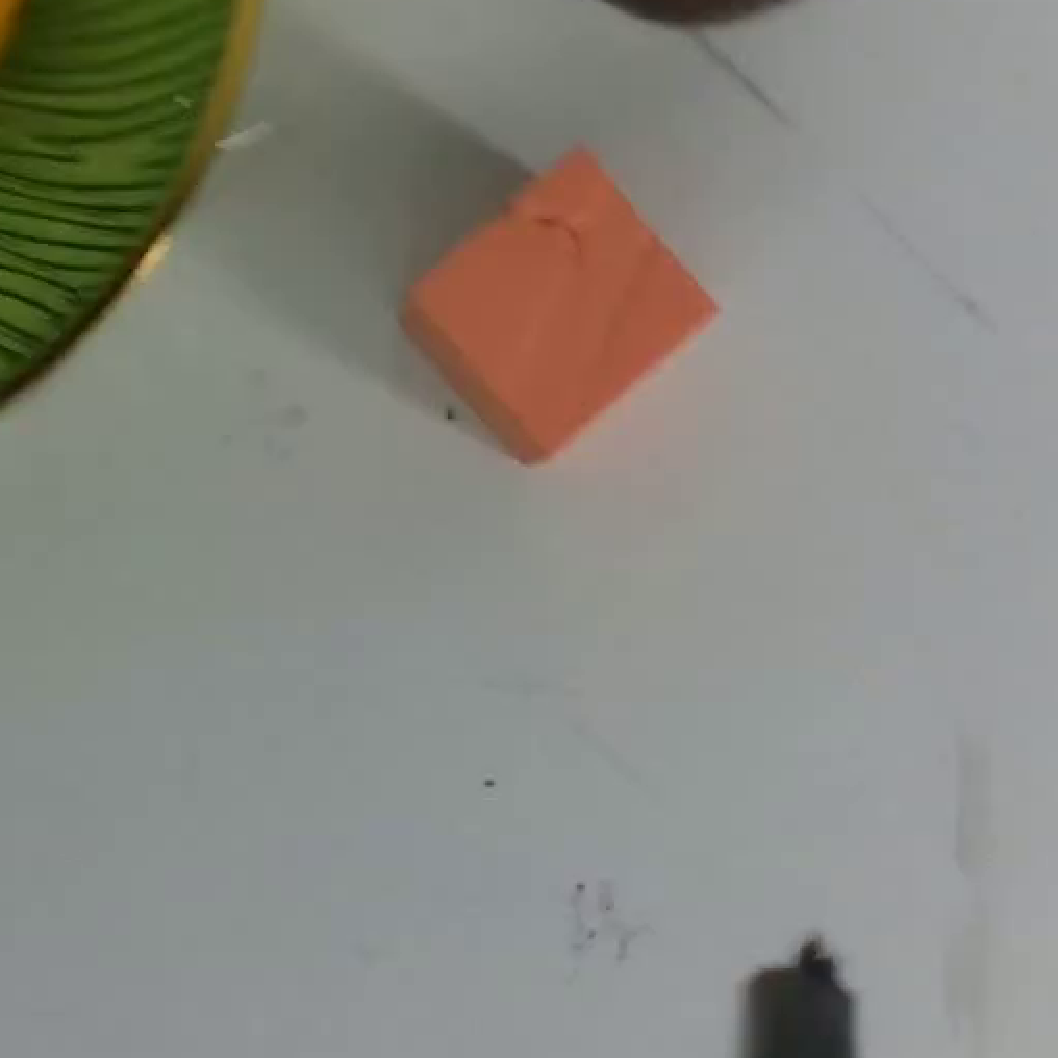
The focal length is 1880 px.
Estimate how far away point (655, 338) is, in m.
0.291
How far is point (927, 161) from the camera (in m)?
0.330
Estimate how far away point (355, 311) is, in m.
0.324
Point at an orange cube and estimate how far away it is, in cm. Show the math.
Position in the image: (557, 305)
Edges: (483, 225), (626, 393)
Apparent span = √((626 - 483)² + (393 - 225)²) = 221 px
Physical span ≈ 3.4 cm
Depth = focal length · physical span / apparent span = 1880 · 3.4 / 221 = 28.9 cm
